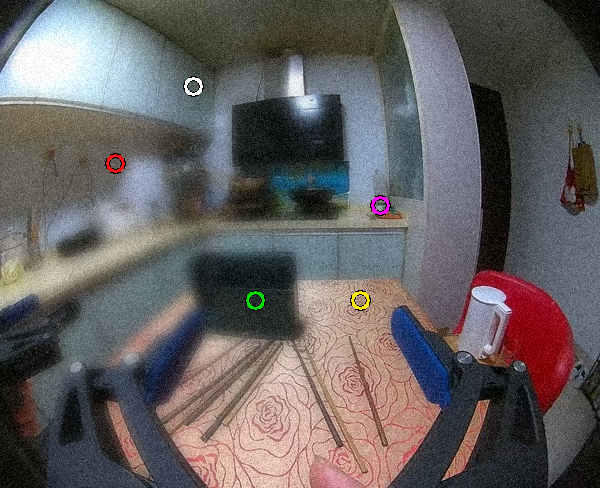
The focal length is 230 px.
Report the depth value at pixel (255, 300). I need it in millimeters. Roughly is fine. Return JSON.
{"result_mm": 417}
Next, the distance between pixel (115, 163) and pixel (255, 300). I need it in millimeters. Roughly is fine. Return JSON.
{"result_mm": 1493}
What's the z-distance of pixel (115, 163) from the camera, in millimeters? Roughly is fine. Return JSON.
{"result_mm": 1112}
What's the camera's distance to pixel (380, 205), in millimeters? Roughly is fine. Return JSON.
{"result_mm": 1605}
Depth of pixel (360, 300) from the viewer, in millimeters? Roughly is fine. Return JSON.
{"result_mm": 579}
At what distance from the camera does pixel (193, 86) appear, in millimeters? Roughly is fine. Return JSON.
{"result_mm": 1330}
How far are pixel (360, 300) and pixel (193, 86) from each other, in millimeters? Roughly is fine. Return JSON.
{"result_mm": 1837}
